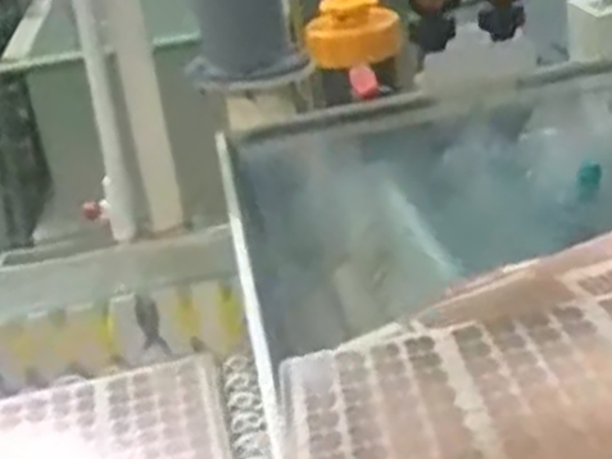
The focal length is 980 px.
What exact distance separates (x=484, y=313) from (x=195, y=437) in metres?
0.352

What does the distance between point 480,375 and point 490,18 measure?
0.645 m

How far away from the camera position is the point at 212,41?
1.193 metres

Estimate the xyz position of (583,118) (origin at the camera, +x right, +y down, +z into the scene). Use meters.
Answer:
(0.336, -0.134, 1.163)

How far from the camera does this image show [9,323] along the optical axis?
105.0 centimetres

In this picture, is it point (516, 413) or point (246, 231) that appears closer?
point (516, 413)

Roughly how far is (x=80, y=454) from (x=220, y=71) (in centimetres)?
51.3

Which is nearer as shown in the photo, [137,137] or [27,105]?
[137,137]

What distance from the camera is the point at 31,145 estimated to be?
7.636 ft

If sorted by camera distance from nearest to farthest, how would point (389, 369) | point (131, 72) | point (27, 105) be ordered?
point (389, 369)
point (131, 72)
point (27, 105)

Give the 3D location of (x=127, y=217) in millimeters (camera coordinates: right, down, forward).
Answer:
(-211, -15, 1173)

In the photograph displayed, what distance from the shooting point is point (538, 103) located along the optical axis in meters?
1.140

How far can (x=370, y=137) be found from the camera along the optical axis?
1116 mm

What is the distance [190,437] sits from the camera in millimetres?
916

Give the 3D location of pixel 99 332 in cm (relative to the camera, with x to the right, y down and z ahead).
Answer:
(-22.6, 11.3, 109.3)

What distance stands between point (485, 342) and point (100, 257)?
681 millimetres

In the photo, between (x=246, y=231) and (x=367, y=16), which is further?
(x=367, y=16)

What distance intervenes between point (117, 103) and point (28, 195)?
148.6cm

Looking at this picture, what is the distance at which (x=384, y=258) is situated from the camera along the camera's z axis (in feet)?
3.542

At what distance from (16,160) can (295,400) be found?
1910 millimetres

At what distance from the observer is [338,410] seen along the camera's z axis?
0.605 m

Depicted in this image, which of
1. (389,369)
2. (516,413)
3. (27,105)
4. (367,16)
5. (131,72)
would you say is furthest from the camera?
(27,105)

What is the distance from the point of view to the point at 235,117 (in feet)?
3.891
